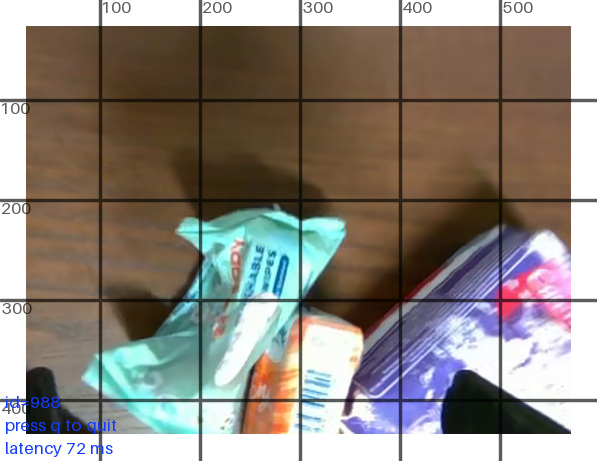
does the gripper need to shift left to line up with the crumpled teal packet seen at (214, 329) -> Yes
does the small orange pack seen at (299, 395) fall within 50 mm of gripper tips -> No
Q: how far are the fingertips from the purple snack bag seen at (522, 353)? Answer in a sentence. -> The purple snack bag seen at (522, 353) sits 150 mm from the gripper's fingertips.
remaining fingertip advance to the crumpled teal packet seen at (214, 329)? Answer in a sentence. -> The crumpled teal packet seen at (214, 329) lies ahead of the gripper tips, along the gripper axis, by 85 mm.
